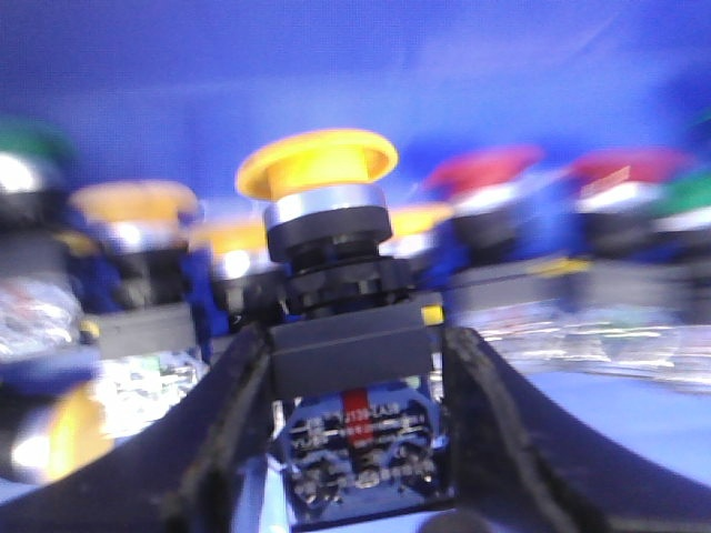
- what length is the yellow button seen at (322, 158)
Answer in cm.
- 3.5 cm
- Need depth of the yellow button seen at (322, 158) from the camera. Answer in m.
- 0.112 m
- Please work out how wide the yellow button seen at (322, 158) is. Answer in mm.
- 11 mm
